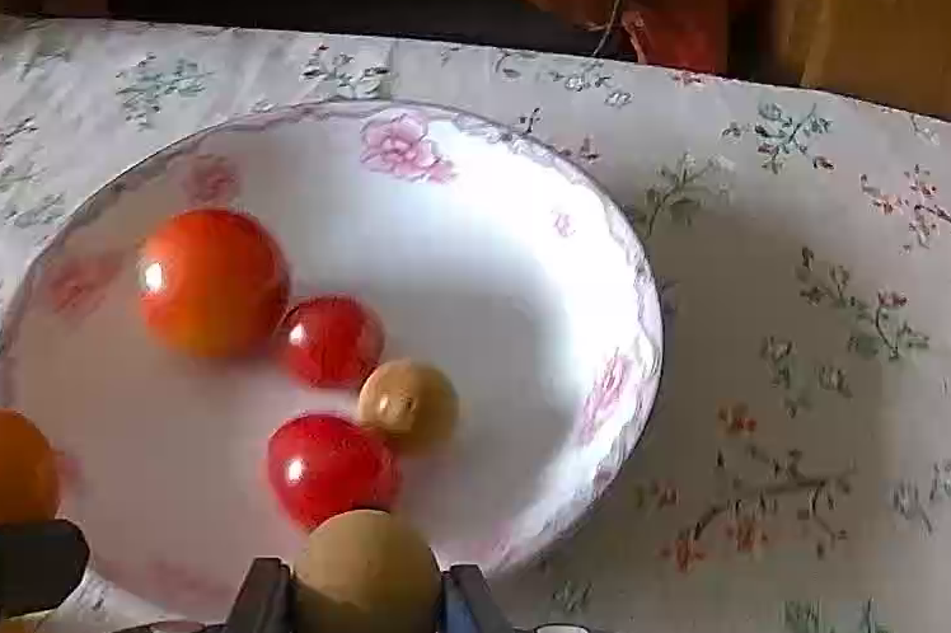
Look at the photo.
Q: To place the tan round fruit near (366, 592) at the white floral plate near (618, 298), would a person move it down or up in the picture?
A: up
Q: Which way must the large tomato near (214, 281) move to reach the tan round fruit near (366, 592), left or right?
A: right
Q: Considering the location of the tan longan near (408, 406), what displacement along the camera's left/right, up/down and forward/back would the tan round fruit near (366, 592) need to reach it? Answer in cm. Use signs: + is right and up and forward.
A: [1.1, 2.3, 9.9]
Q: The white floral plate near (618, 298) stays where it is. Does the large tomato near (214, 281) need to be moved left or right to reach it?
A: right
